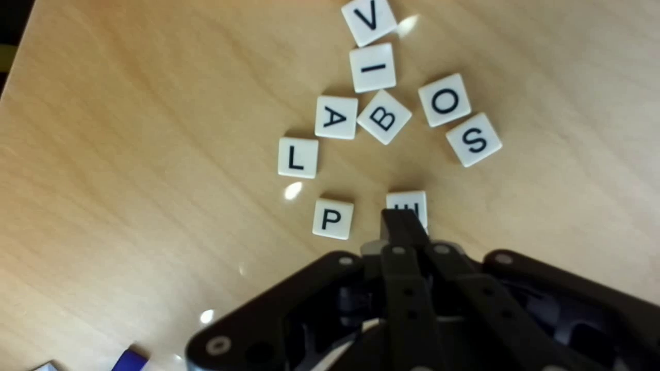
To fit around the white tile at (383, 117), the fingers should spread 0.019 m.
